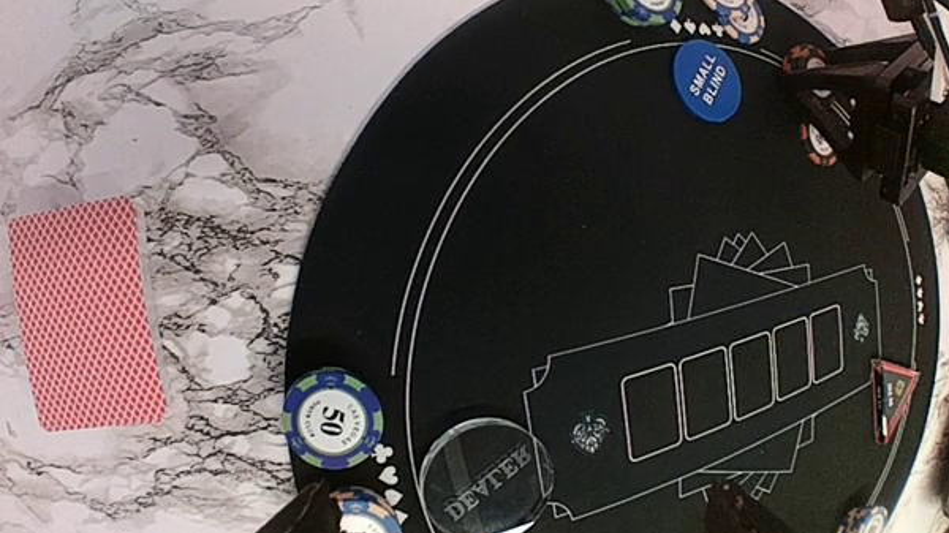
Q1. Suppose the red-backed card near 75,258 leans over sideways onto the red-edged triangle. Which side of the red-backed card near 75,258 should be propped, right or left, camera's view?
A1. Right.

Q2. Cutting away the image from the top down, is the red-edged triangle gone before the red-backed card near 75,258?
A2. No.

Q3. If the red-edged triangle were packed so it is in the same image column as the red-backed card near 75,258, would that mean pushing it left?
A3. Yes.

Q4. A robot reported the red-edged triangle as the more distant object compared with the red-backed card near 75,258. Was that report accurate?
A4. Yes.

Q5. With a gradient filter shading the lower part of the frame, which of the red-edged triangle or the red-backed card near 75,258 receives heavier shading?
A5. The red-edged triangle.

